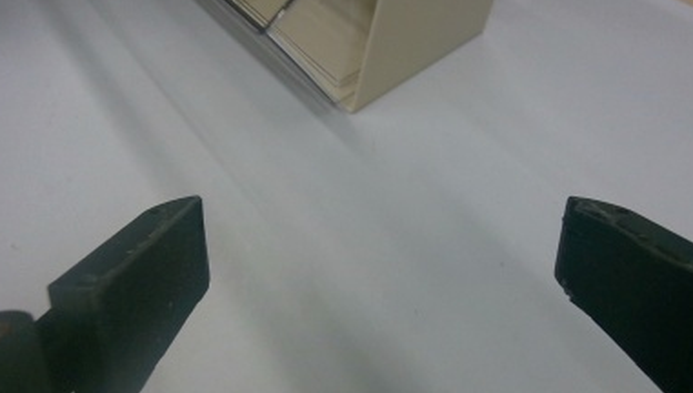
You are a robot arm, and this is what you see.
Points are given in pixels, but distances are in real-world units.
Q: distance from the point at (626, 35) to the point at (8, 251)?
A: 40 centimetres
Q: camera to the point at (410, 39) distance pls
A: Roughly 23 centimetres from the viewpoint.
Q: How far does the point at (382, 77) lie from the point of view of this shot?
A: Estimated at 24 centimetres.
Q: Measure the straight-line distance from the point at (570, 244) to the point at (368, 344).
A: It comes to 11 centimetres.
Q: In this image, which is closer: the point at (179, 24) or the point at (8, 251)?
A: The nearer one is the point at (8, 251).
